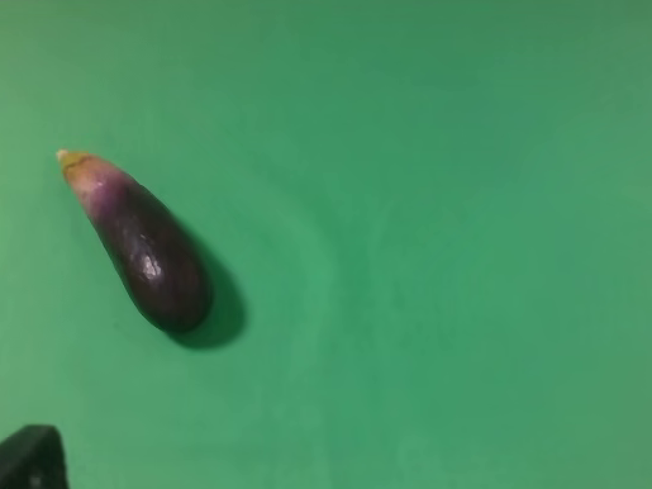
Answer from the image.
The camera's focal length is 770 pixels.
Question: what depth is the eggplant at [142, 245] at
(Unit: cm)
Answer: 40.9 cm.

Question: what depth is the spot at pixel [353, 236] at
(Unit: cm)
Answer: 47.4 cm.

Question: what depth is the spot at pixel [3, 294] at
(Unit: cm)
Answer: 44.6 cm.

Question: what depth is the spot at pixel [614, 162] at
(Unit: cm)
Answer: 51.7 cm.

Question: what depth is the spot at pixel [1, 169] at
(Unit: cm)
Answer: 51.1 cm.

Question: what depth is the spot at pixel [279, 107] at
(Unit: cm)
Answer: 55.2 cm.

